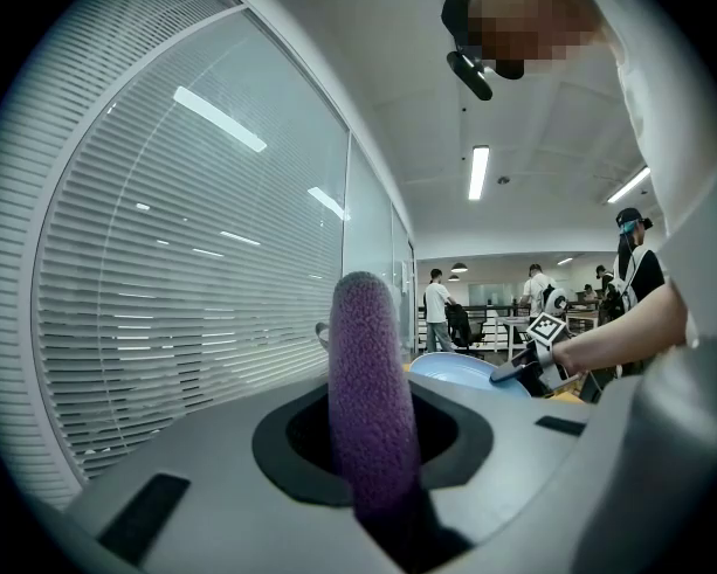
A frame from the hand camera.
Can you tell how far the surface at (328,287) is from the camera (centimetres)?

Around 89.5 cm

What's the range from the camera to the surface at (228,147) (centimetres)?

Around 40.3 cm

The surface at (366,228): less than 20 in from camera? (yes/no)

No

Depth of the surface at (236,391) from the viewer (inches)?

Around 17.2 in

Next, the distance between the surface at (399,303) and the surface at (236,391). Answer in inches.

Around 80.3 in

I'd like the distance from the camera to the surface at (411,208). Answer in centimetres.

Around 370.4 cm

